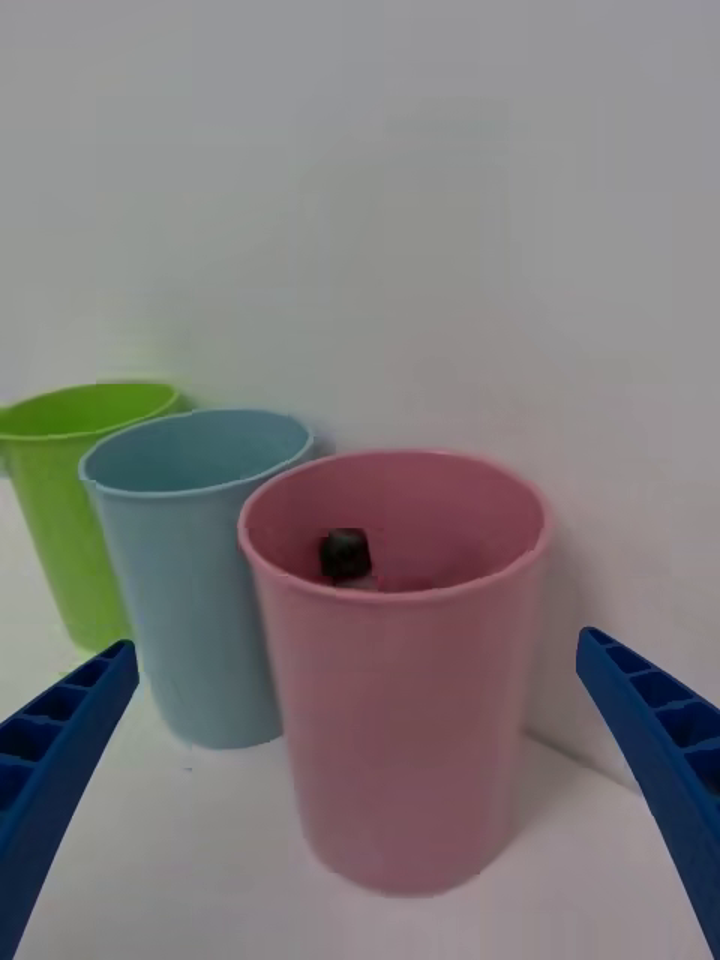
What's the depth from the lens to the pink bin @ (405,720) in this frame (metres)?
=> 0.285 m or so.
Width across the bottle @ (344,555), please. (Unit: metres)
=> My estimate is 0.033 m.
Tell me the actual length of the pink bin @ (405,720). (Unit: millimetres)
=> Estimated 267 mm.
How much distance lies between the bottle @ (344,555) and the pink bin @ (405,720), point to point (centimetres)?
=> Best guess: 13.5 cm.
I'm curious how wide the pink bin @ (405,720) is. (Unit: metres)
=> About 0.138 m across.
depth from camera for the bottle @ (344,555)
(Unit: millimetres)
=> Around 398 mm.
